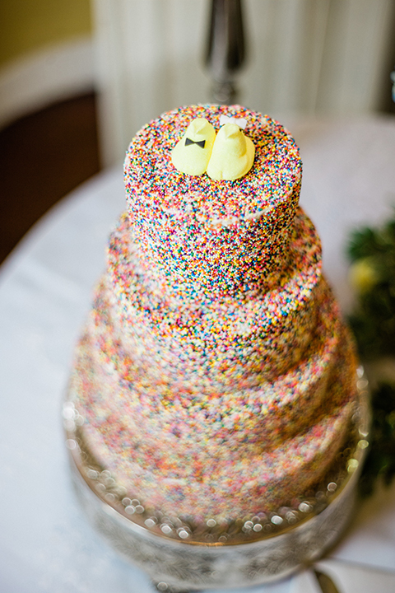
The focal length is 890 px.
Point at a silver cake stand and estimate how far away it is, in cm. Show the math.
Pixel: (214, 539)
Endpoints: (93, 524), (350, 514)
Size in the image = √((350 − 93)² + (524 − 514)²) = 257 px
Physical size ≈ 29.9 cm
Distance from the camera = focal length × physical size / size in the image = 890 × 29.9 / 257 = 103.5 cm
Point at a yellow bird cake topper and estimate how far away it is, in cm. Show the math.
Pixel: (215, 150)
Endpoints: (172, 151), (254, 148)
Size in the image = √((254 − 172)² + (151 − 148)²) = 82 px
Physical size ≈ 7.4 cm
Distance from the camera = focal length × physical size / size in the image = 890 × 7.4 / 82 = 80.3 cm
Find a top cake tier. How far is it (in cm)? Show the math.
Pixel: (211, 209)
Endpoints: (183, 109), (239, 291)
Size in the image = √((239 − 183)² + (291 − 109)²) = 190 px
Physical size ≈ 17.5 cm
Distance from the camera = focal length × physical size / size in the image = 890 × 17.5 / 190 = 82.0 cm
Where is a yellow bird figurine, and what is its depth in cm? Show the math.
Pixel: (230, 154)
Endpoints: (224, 179), (238, 126)
Size in the image = √((238 − 224)² + (179 − 126)²) = 55 px
Physical size ≈ 4.9 cm
Distance from the camera = focal length × physical size / size in the image = 890 × 4.9 / 55 = 79.3 cm
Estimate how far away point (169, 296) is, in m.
0.868
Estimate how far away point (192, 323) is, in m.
0.854
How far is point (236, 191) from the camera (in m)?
0.802
